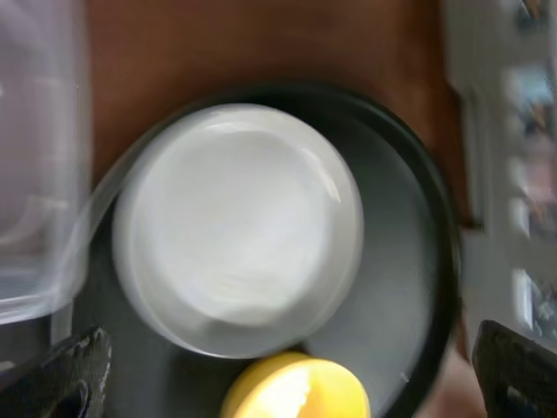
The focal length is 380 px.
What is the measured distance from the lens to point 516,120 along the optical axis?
1.100 ft

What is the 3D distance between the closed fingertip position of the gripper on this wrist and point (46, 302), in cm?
11.8

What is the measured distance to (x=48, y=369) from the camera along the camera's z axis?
0.074 metres

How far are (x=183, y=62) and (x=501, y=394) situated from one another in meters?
0.274

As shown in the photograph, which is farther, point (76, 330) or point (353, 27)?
point (353, 27)

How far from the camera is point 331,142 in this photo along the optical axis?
329 mm

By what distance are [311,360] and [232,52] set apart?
24.6 centimetres

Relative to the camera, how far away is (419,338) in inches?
15.28

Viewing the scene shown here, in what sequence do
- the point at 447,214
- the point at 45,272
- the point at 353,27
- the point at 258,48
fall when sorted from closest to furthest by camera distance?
the point at 45,272 → the point at 258,48 → the point at 353,27 → the point at 447,214

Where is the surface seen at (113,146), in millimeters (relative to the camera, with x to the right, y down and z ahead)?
(-113, -42, 262)

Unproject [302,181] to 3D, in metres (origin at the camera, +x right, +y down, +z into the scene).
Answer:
(0.020, -0.023, 0.314)

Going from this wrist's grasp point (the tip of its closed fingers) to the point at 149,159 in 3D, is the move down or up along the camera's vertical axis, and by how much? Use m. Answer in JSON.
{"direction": "up", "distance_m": 0.067}

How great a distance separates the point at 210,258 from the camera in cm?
28.9

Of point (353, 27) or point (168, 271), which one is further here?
point (353, 27)

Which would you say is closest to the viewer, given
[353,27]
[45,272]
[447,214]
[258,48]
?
[45,272]

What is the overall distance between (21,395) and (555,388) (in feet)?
0.310

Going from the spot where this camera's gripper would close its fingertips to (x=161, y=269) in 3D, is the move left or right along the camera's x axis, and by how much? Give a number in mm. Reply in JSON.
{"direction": "left", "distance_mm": 87}

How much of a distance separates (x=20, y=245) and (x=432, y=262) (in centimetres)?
35.6

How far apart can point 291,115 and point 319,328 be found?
188mm

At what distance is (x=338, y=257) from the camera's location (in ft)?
1.066

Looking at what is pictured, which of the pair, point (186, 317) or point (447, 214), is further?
point (447, 214)

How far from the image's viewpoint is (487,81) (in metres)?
0.349

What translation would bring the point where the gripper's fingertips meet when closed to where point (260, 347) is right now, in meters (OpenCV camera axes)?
(-0.017, 0.075, 0.201)

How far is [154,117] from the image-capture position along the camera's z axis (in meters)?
0.273

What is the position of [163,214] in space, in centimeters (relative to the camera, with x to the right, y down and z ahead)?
(-8.2, 0.4, 27.2)

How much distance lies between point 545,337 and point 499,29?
0.291 meters

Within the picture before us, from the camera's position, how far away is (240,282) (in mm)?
301
